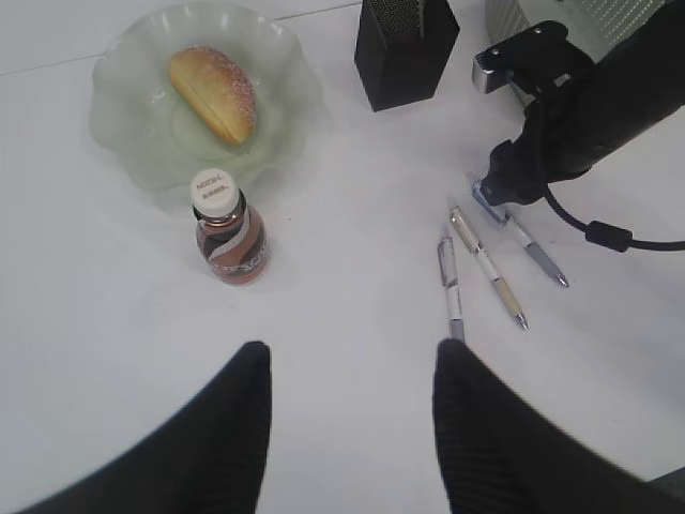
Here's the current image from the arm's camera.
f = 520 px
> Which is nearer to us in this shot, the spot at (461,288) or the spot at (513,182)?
spot at (513,182)
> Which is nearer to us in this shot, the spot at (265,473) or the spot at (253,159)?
spot at (265,473)
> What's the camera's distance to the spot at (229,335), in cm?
49.1
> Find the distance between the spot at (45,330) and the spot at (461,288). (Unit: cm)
39.0
